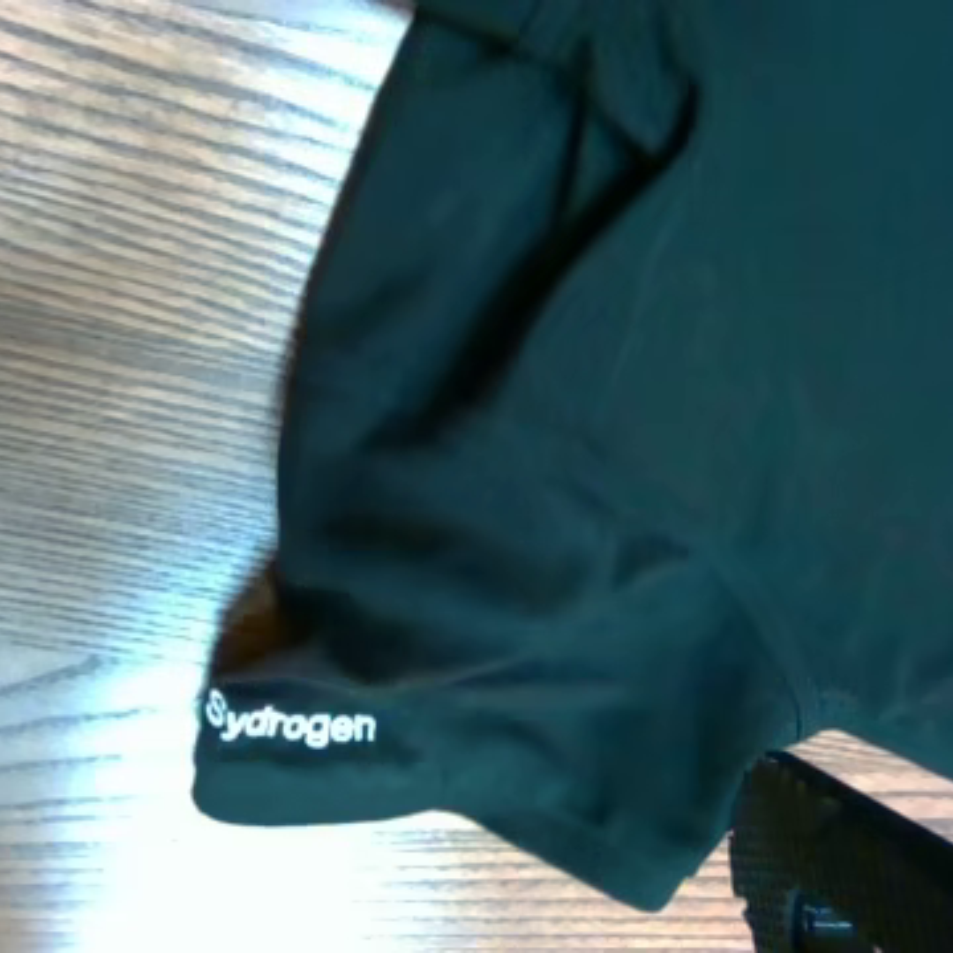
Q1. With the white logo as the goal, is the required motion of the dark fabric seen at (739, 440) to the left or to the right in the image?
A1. left

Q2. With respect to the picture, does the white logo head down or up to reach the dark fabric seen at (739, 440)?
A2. up

